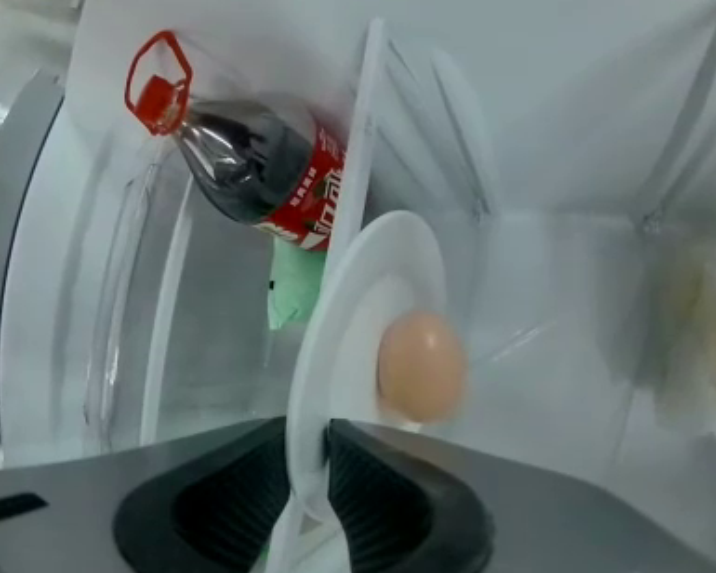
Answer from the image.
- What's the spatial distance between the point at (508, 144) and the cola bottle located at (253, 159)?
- A string stretched from the point at (508, 144) to the cola bottle located at (253, 159) would measure 20.5 centimeters.
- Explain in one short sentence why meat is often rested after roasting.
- Resting lets the juices settle back into the meat so it stays moist when sliced.
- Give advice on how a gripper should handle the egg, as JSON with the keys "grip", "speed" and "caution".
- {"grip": "gentle, with soft even pressure", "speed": "slow", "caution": "the shell can crack if squeezed or dropped"}
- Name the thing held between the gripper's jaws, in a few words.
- A white plate
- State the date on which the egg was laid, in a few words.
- Can't tell from the photo
